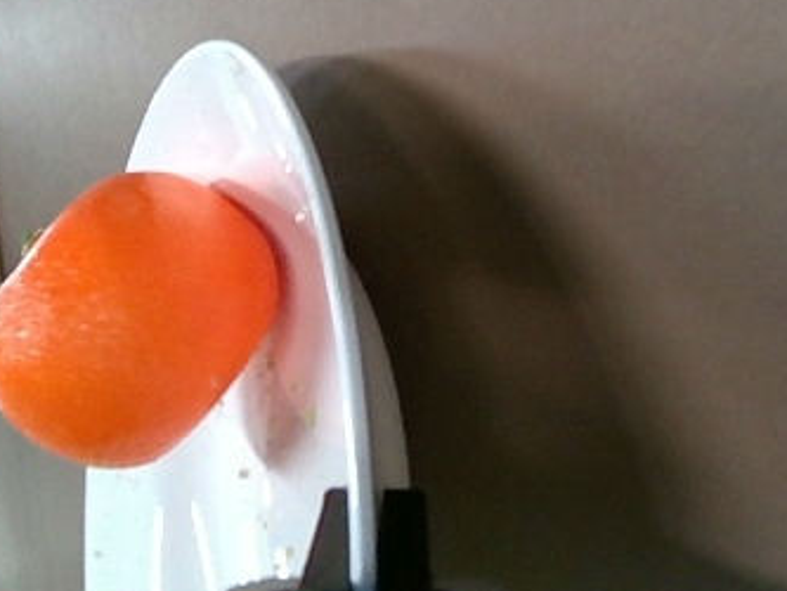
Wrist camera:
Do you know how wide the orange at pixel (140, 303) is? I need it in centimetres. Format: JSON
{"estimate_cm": 5.3}
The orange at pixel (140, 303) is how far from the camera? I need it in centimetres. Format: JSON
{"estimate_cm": 19.5}
